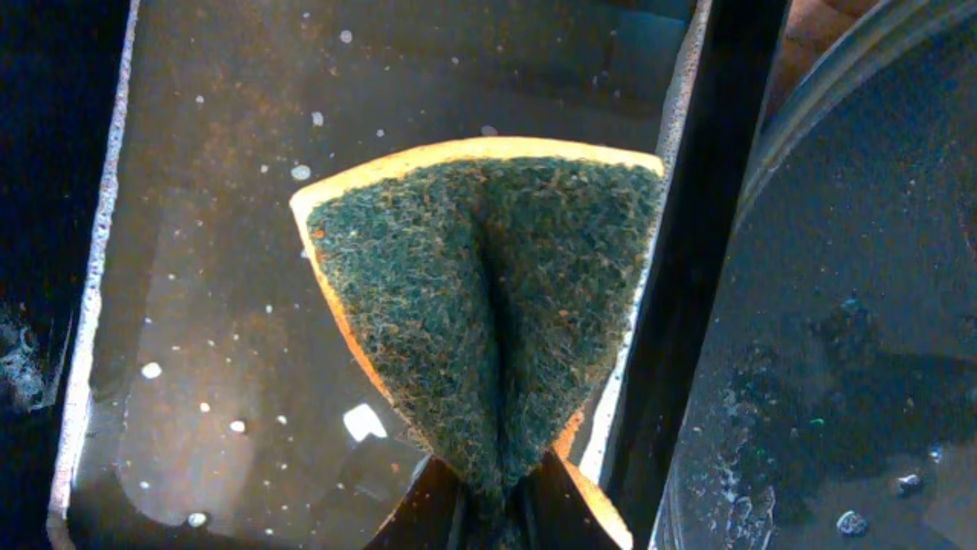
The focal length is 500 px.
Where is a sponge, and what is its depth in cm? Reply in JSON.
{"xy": [477, 237], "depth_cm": 7.9}
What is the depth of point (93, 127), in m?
0.143
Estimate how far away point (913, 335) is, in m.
0.165
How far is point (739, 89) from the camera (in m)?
0.135
